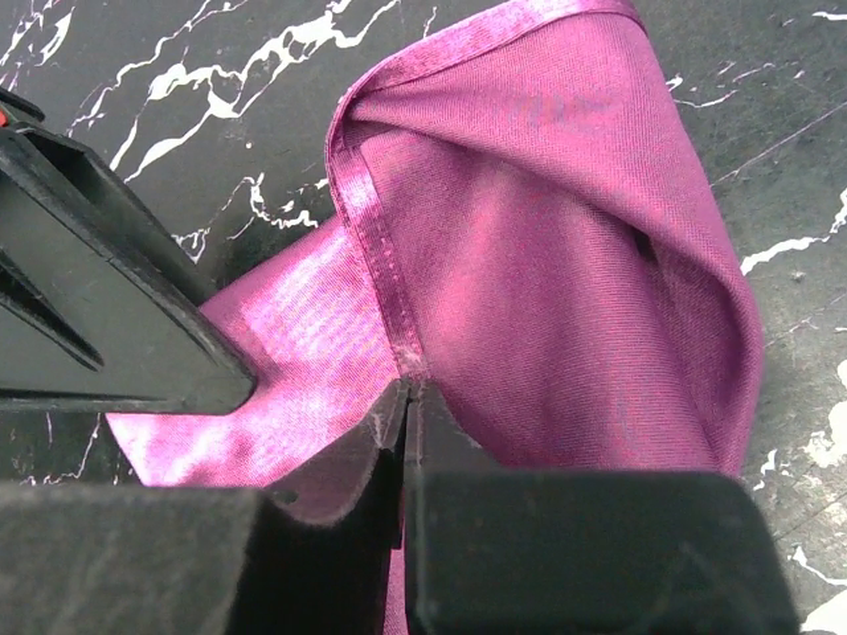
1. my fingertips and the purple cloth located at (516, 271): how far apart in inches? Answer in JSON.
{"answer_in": 1.7}
